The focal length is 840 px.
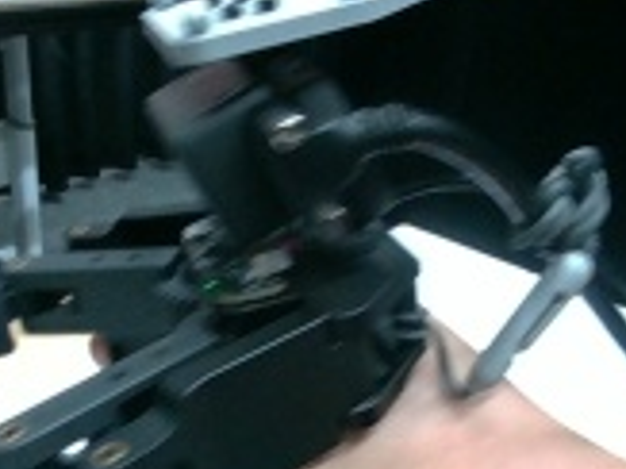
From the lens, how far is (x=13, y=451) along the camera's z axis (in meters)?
0.151

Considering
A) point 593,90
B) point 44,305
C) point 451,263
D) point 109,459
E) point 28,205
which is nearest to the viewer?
point 109,459

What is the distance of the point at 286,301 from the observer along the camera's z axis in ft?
0.580

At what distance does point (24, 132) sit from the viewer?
1.917 meters

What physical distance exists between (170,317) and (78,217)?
7.623 feet

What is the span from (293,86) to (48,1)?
4.127 ft

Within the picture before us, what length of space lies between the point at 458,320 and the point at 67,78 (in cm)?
209.9

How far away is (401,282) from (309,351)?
0.027m

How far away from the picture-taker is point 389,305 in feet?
0.588

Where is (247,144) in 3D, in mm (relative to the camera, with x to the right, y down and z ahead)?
(-14, -19, 181)

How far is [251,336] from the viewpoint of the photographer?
0.170 meters

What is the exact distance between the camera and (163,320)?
8.32 inches

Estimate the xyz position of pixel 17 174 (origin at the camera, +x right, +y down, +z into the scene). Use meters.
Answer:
(-0.700, -0.139, 1.948)

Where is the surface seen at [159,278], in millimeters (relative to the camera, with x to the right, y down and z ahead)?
(-39, 11, 209)

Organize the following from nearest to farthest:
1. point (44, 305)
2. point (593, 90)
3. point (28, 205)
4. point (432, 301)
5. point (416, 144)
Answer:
1. point (416, 144)
2. point (44, 305)
3. point (432, 301)
4. point (593, 90)
5. point (28, 205)

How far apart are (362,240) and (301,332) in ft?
0.089

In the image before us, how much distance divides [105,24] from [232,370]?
1.318 m

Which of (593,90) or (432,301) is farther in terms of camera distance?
(593,90)

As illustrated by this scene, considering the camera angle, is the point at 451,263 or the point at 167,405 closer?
the point at 167,405

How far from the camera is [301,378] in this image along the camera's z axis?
0.168m

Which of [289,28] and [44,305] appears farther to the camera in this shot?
[44,305]

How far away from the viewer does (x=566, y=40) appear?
117.3cm

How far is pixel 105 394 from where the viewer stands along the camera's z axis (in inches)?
6.31
